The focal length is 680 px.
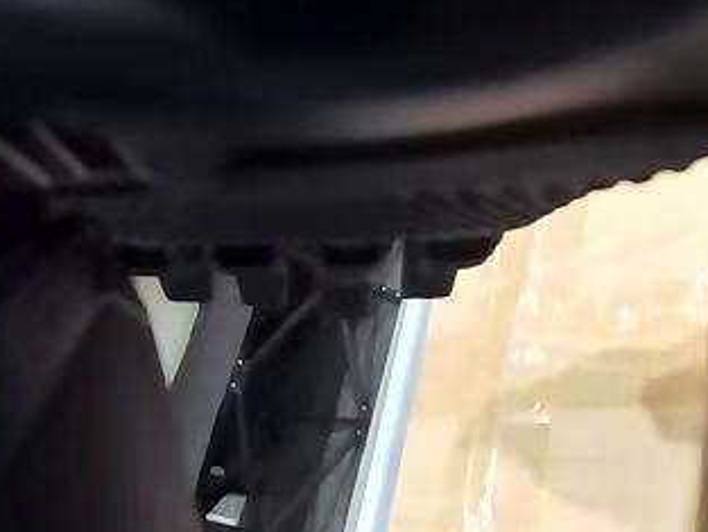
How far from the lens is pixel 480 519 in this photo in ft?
0.72

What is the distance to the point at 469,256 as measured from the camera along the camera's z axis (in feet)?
0.35

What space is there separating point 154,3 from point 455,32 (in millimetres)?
21

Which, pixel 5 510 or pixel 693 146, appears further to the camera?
pixel 693 146

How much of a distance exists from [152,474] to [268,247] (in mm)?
42

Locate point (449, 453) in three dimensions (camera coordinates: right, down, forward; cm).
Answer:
(3.4, 6.8, 24.8)

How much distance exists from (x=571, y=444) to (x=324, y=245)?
14.5cm

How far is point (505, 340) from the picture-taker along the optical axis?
0.25 metres

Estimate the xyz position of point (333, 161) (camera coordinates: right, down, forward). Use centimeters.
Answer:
(-0.2, -0.9, 5.9)

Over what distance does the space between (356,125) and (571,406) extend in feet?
0.60

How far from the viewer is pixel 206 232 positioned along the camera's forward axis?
69 millimetres

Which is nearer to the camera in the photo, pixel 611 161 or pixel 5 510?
pixel 5 510

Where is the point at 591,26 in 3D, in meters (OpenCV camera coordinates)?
(0.016, -0.016, 0.053)

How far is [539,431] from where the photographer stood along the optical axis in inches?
8.75

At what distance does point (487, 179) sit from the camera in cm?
6.4

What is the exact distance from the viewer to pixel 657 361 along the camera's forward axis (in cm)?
20.1

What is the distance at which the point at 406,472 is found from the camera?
26.1cm

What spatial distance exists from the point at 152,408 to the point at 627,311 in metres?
0.18

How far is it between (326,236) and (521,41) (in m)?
0.03

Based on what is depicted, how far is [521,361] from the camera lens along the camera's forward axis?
0.798 feet
